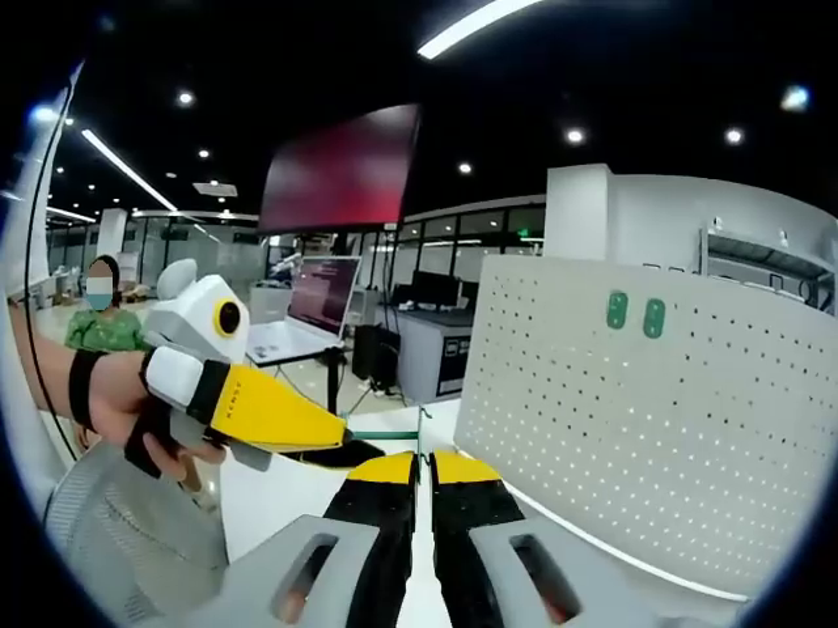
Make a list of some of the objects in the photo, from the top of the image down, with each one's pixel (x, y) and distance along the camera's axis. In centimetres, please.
large flat screen: [352, 173]; 60.8 cm
black computer monitor: [432, 288]; 308.7 cm
black computer monitor: [469, 289]; 419.7 cm
black computer monitor: [401, 293]; 299.5 cm
green plastic oval piece: [617, 305]; 27.3 cm
green plastic oval piece: [655, 309]; 23.1 cm
silver laptop: [314, 322]; 79.6 cm

